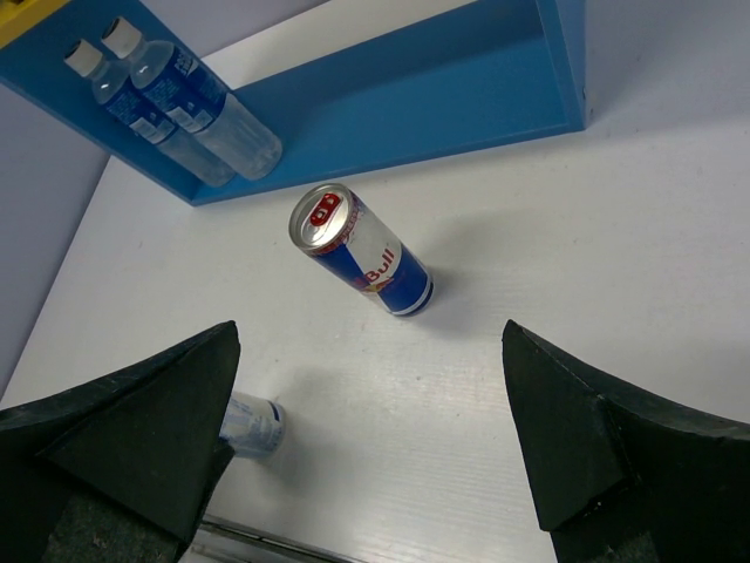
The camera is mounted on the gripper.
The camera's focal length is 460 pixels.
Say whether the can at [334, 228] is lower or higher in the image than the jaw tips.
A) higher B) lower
A
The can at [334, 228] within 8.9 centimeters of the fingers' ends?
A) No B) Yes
A
